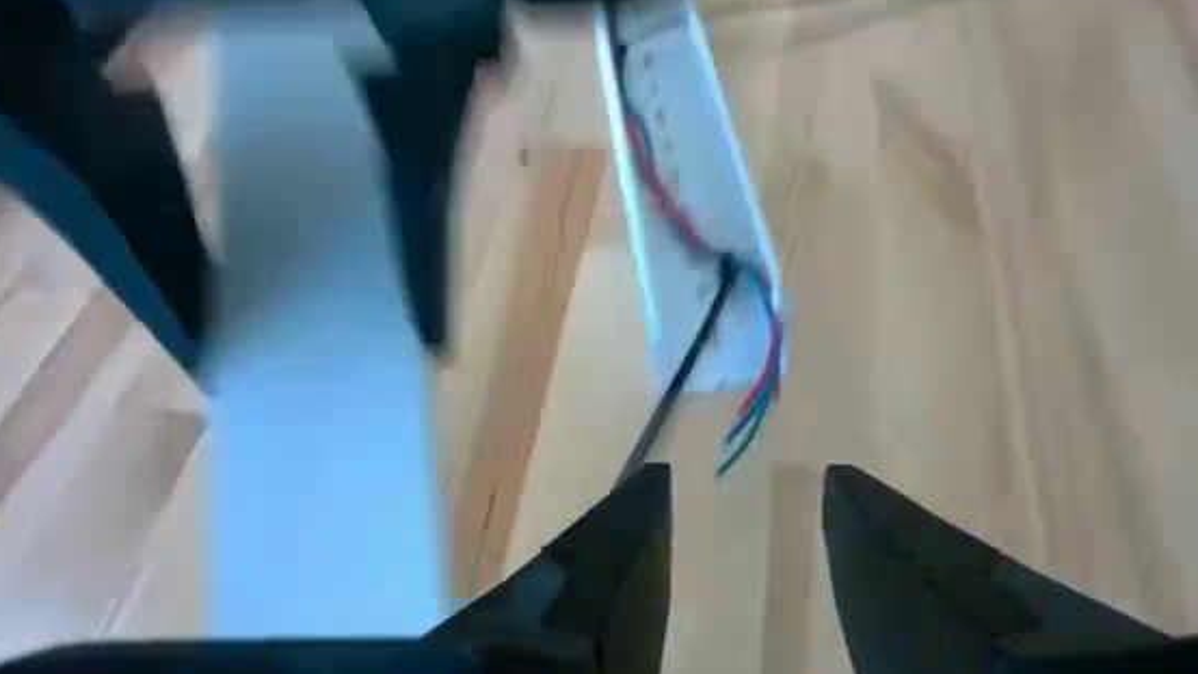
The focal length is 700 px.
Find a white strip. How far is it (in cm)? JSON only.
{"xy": [325, 523], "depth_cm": 16.6}
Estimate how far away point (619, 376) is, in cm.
29.7
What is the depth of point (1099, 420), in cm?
27.7
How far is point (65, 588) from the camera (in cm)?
26.0
